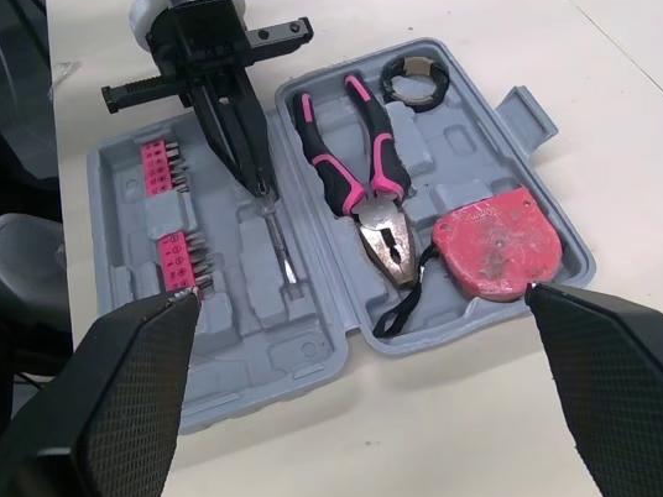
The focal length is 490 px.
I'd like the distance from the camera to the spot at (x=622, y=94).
About 12.4 in
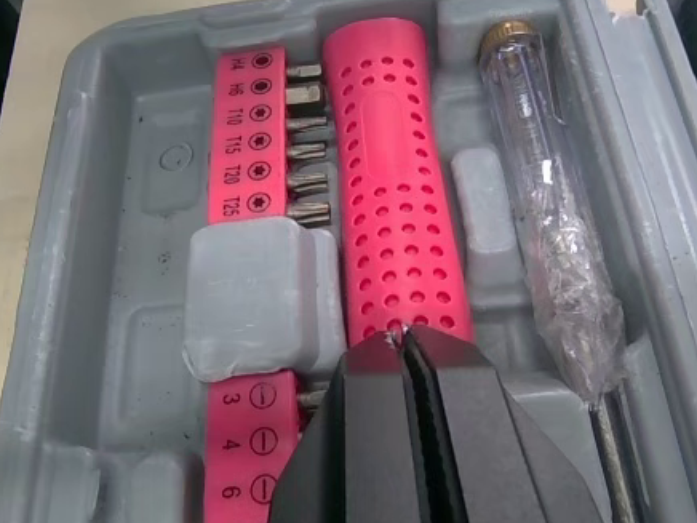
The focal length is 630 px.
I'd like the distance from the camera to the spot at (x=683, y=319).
About 3.9 in
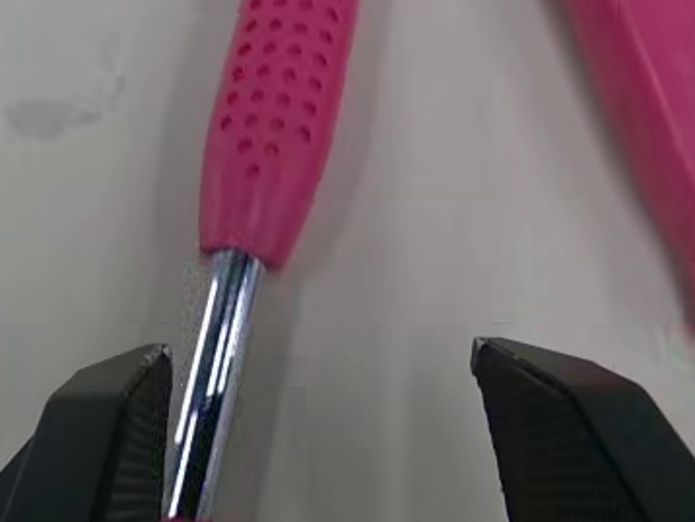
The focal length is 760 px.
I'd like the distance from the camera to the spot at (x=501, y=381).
About 3.9 in
